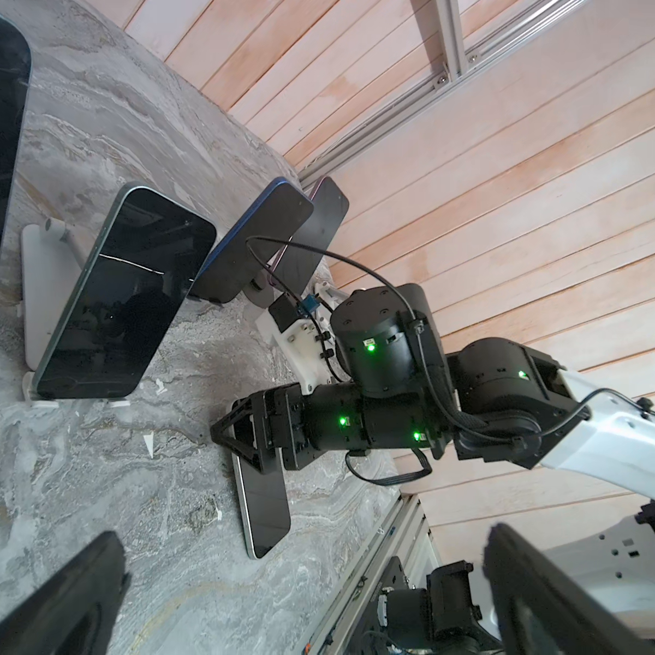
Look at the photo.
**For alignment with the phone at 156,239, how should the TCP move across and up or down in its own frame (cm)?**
8.9 cm left, 3.6 cm up

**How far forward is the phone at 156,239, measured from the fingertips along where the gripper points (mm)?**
171 mm

